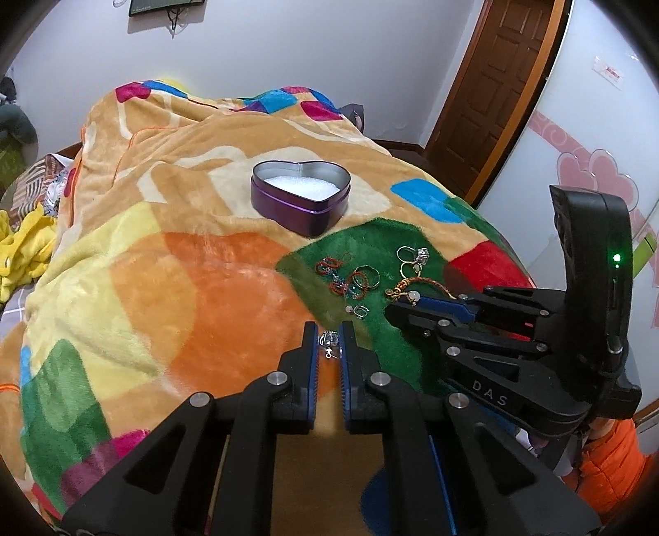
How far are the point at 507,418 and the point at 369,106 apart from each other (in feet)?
6.371

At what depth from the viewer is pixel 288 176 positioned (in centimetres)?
25.4

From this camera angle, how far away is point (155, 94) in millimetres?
375

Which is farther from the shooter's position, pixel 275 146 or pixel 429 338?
pixel 275 146

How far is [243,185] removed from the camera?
25.2cm

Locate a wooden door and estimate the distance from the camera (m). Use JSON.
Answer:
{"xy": [494, 83], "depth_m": 1.185}

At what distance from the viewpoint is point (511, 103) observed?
1141mm

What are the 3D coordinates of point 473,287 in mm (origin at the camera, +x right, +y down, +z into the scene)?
(134, 20, 210)

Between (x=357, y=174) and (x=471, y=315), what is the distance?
9.25 inches

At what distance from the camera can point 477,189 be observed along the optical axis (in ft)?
3.507

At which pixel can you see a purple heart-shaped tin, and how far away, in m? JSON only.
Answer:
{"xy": [302, 205], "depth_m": 0.201}

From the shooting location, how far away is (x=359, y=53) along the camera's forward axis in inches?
46.40

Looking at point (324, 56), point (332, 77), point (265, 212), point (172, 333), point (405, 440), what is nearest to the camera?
point (405, 440)

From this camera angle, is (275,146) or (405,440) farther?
(275,146)

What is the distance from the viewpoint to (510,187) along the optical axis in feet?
3.060

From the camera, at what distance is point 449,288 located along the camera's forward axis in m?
0.205

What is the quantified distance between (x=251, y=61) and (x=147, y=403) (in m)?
1.531

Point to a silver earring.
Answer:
(330, 342)

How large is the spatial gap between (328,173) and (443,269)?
15.7 centimetres

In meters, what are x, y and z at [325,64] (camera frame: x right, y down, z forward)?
(-0.031, -1.224, 1.184)
